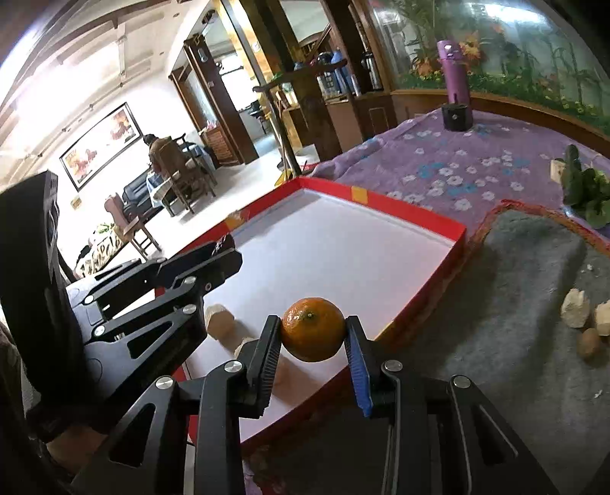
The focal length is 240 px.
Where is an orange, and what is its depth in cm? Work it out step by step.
Position in the image: (312, 323)
Endpoints: (281, 329), (345, 329)
Size in pixels = 345 - 281 = 64 px
Real size ≈ 3.1 cm
Distance = focal length · real size / size in pixels = 240 · 3.1 / 64 = 11.6 cm
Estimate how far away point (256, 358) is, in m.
0.084
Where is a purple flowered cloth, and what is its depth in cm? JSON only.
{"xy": [458, 176], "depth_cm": 26.9}
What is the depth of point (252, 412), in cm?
6.4
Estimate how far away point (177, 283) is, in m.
0.121
